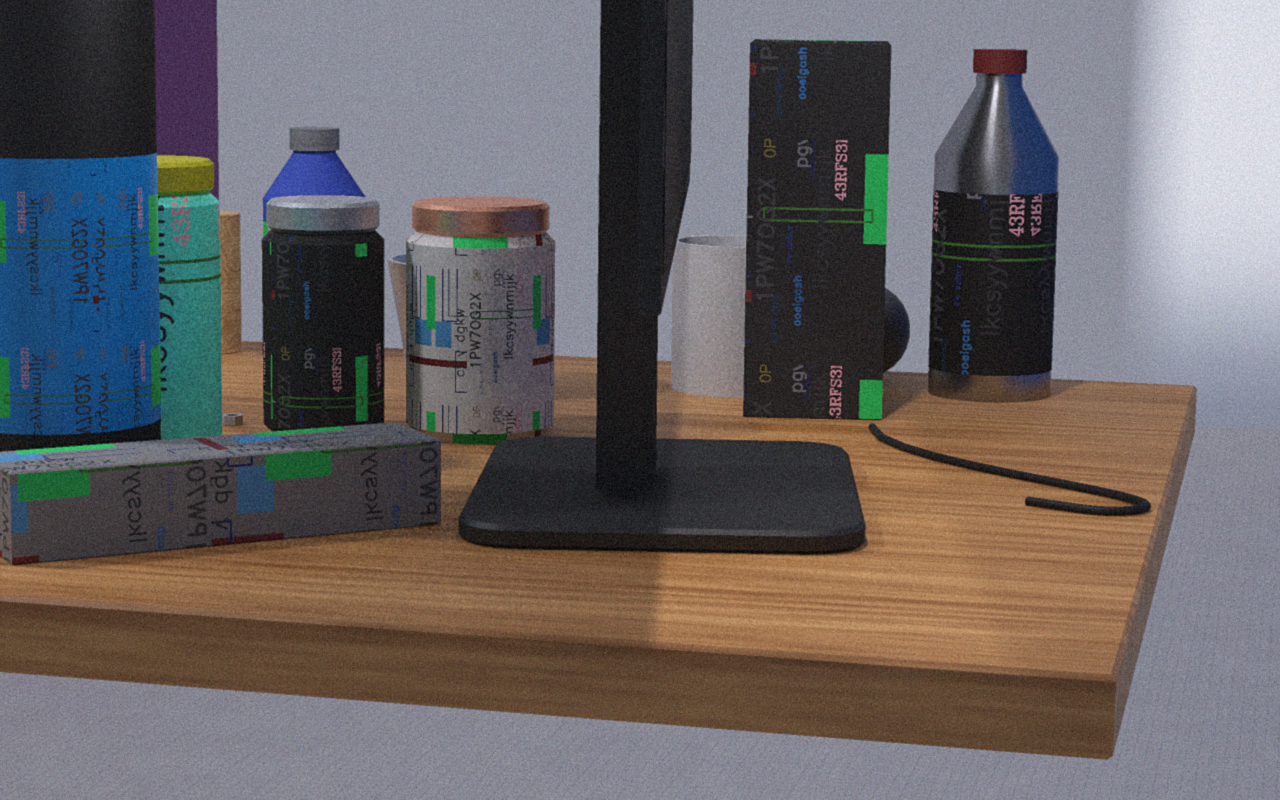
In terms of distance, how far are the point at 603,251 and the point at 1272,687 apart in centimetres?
264.7

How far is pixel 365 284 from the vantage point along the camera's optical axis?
1.339 m

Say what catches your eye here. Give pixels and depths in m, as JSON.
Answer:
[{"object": "monitor", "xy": [683, 473], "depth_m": 1.219}, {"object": "jar", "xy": [480, 319], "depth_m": 1.332}]

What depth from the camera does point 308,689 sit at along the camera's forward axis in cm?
98.3

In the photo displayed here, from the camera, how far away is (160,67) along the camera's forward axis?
451.2 cm

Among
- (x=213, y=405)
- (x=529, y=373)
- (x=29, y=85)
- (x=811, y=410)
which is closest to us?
(x=29, y=85)

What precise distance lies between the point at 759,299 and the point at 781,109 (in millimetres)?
101

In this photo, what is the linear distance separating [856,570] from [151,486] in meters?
0.285

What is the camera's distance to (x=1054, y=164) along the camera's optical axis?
1.497 metres

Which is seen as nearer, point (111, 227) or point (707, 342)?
point (111, 227)

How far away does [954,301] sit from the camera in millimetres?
1501

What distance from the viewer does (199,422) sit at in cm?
125.1

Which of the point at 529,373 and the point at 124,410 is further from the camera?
the point at 529,373

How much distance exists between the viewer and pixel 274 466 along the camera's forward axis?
1106 millimetres

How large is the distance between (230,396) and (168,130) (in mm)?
3154

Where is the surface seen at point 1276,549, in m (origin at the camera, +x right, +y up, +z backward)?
(1.067, -0.251, -4.508)

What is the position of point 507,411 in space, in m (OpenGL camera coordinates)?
(-0.066, -0.006, -1.342)

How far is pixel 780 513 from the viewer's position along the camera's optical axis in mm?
1131
